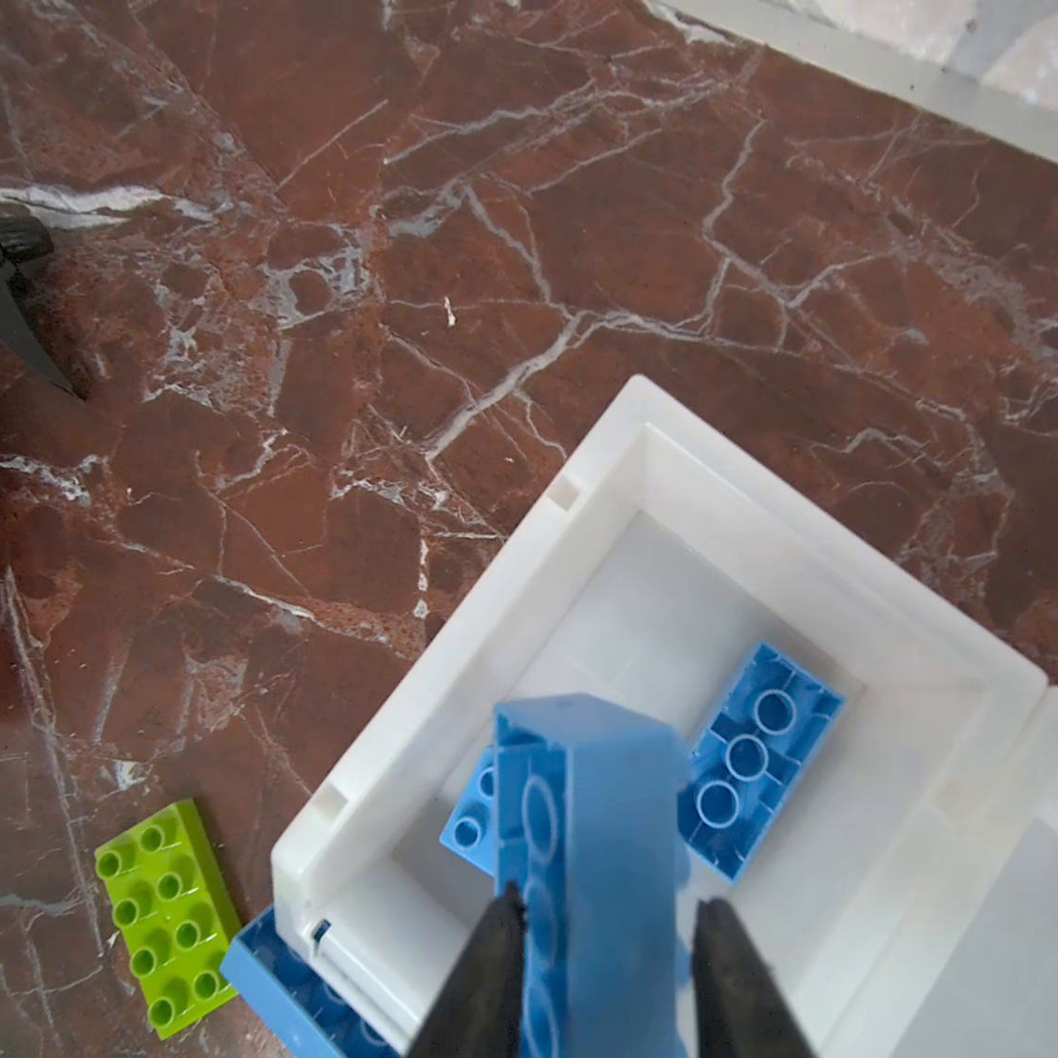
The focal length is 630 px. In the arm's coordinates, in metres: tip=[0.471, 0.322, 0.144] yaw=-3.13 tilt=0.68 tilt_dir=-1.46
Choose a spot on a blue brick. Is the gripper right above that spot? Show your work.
Blue brick: pixel (589, 765)
Where the gripper would land: (593, 927)
Offset right in the picture ≈ 0.001 m
Offset up in the picture ≈ 0.022 m
Picture right, in the arm's axes = (cos(yaw), sin(yaw)) = (cos(-3.13), sin(-3.13)) = (-1.000, -0.012)
Picture up, in the arm's axes = (-sin(yaw), cos(yaw)) = (0.012, -1.000)
Move = offset right · picture right + offset up · picture up = 0.001 · (-1.000, -0.012) + 0.022 · (0.012, -1.000) = (-0.001, -0.022) m
Target = tip + move = (0.471, 0.322) + (-0.001, -0.022) = (0.470, 0.300) m
Length of the move = √((-0.001)² + (-0.022)²) = 0.022 m
Lined up (within 0.02 m)? 0.022 ≥ 0.02, so no
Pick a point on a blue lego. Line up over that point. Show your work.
Blue lego: pixel (770, 722)
Where the gripper would land: (593, 927)
Offset right in the picture ≈ 0.048 m
Offset up in the picture ≈ 0.025 m
Picture right, in the arm's axes = (cos(yaw), sin(yaw)) = (cos(-3.13), sin(-3.13)) = (-1.000, -0.012)
Picture up, in the arm's axes = (-sin(yaw), cos(yaw)) = (0.012, -1.000)
Move = offset right · picture right + offset up · picture up = 0.048 · (-1.000, -0.012) + 0.025 · (0.012, -1.000) = (-0.048, -0.026) m
Target = tip + move = (0.471, 0.322) + (-0.048, -0.026) = (0.423, 0.296) m
Length of the move = √((-0.048)² + (-0.026)²) = 0.055 m
Lined up already (within 0.02 m)? 0.055 ≥ 0.02, so no
